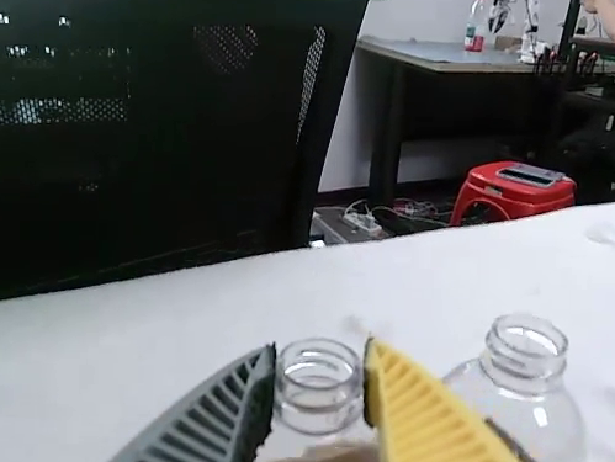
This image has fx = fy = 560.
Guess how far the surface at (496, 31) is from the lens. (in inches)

79.8 inches

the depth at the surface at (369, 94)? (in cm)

204.9 centimetres

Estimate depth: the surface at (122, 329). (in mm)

315 millimetres

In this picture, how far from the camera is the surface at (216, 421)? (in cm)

9.7 centimetres

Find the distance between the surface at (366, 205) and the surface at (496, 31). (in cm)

79.2 centimetres

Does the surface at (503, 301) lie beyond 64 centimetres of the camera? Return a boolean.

False

